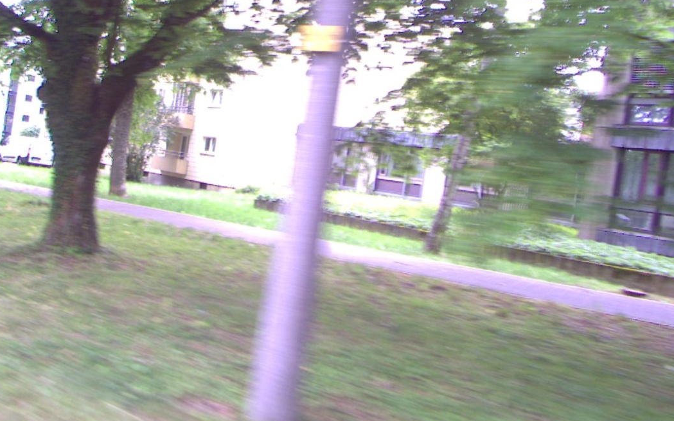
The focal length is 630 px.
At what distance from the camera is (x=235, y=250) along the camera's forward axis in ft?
40.1

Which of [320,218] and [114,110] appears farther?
[114,110]

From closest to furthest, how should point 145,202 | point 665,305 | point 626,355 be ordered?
point 626,355 < point 665,305 < point 145,202

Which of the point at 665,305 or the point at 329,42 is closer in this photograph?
the point at 329,42

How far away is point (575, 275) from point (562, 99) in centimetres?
1313

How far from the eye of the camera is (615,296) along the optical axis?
12.2 meters

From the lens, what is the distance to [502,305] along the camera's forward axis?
9970mm

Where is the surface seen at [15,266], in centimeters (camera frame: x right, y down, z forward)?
(-403, 68, 776)

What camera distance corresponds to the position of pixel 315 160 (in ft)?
11.6

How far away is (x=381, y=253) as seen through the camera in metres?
14.3

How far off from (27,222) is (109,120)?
534 cm

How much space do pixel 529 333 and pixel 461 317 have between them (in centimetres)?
103

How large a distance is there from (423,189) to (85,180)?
78.9ft

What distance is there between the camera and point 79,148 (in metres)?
8.38

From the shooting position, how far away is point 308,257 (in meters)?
3.57

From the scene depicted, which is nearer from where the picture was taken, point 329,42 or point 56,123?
point 329,42

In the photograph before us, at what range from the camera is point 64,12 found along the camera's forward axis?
7853mm

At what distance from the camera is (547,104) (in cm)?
305

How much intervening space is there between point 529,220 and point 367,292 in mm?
6803

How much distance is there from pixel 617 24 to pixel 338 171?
157cm

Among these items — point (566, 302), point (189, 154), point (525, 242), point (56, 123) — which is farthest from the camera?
point (189, 154)

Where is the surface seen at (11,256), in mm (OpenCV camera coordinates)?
(-4261, 581, 8114)

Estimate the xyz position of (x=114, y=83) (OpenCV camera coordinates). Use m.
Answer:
(-3.00, -1.64, 8.33)
